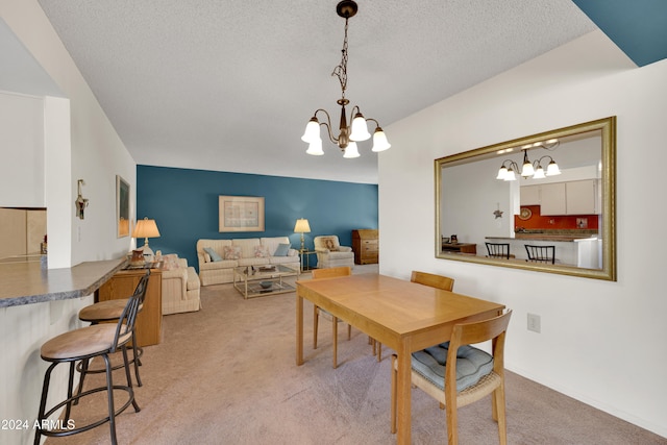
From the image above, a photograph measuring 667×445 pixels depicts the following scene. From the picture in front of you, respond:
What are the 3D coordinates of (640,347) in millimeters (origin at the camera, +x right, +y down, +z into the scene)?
(1772, 722, 1611)

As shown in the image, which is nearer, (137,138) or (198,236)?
(137,138)

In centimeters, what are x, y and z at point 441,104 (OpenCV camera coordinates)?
(106, -115, 274)

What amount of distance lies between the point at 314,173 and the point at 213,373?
4940mm

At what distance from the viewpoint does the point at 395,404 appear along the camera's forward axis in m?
1.58

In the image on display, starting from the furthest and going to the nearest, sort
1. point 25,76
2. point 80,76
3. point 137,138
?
point 137,138, point 80,76, point 25,76

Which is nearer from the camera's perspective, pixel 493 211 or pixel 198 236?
pixel 493 211

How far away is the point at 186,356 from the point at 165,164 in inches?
169

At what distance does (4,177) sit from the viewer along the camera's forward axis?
1763 millimetres

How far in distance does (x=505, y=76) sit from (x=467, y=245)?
1425 millimetres

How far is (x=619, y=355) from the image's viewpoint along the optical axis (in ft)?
5.52

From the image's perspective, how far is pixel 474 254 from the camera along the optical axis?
2514 mm

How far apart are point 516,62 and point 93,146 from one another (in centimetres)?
353

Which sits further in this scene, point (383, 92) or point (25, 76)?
point (383, 92)

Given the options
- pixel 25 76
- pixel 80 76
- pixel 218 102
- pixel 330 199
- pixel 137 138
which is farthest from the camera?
pixel 330 199

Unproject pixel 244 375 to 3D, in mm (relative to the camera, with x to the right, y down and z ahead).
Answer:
(-684, 1176, 2143)

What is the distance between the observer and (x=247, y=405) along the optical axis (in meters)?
1.78

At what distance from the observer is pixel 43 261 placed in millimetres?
1856

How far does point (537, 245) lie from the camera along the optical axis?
2.13 metres

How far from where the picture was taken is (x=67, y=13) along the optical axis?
154 cm

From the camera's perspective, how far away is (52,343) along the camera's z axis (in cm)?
140

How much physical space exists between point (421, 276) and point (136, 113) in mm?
3301

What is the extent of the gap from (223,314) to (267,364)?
1.55 metres
